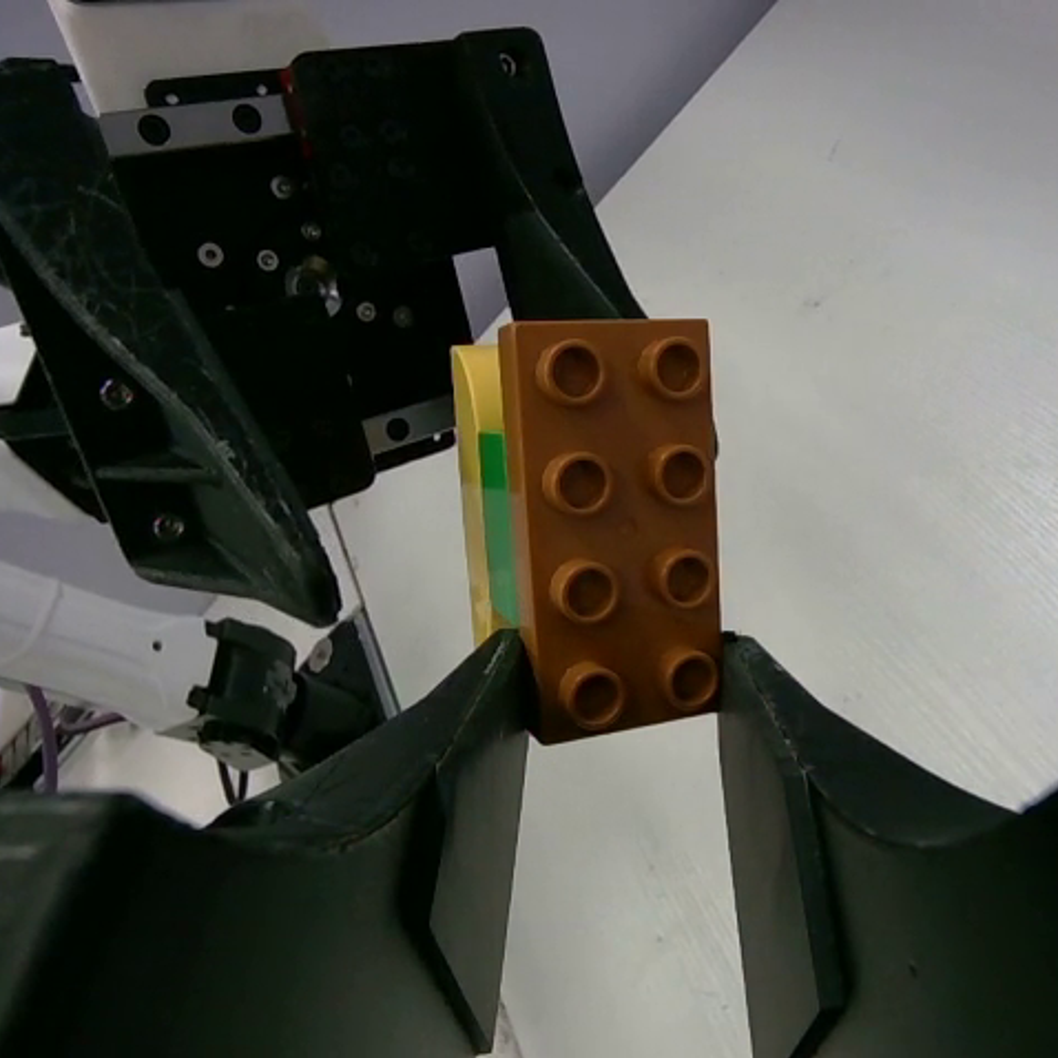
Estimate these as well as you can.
**Question:** Not the length, the width: how wide is the orange-brown brick located at (627, 521)?
**Answer:** 3.1 centimetres.

**Question:** Please estimate the real-world length of the orange-brown brick located at (627, 521), taking its longest visible dimension.
**Answer:** 6.1 centimetres.

**Question:** Estimate the camera's range to the orange-brown brick located at (627, 521).
**Answer:** 13.1 centimetres.

